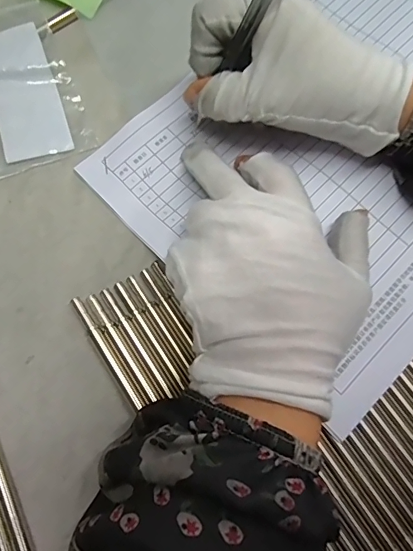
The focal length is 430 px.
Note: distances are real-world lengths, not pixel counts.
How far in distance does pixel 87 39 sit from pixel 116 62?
1.04 inches

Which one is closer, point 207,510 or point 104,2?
point 207,510

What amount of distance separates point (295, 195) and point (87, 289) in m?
0.122

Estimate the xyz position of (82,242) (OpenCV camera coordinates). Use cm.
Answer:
(-7.2, -1.9, 24.5)

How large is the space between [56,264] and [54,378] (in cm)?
6.1

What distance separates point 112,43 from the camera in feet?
0.897

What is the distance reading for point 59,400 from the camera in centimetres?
22.6

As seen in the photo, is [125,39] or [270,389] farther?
[125,39]

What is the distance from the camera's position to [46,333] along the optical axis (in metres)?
0.232

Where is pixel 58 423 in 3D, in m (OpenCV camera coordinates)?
(-0.075, 0.074, 0.223)

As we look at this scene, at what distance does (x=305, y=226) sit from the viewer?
7.98 inches

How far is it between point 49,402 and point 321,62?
0.217m

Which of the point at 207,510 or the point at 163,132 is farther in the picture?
the point at 163,132

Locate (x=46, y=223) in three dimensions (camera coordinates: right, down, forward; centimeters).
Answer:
(-9.3, -3.0, 24.6)

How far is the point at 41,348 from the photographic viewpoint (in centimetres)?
23.0

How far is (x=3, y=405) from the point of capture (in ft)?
0.732

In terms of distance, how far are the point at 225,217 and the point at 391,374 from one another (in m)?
0.118

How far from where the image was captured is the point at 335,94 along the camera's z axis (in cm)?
20.6

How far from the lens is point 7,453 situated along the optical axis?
8.57 inches

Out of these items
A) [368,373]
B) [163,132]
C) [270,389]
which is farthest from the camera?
[163,132]

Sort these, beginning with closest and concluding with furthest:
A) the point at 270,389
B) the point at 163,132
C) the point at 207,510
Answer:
the point at 207,510
the point at 270,389
the point at 163,132

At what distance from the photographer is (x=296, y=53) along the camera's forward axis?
20.0 centimetres

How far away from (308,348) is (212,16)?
16.6cm
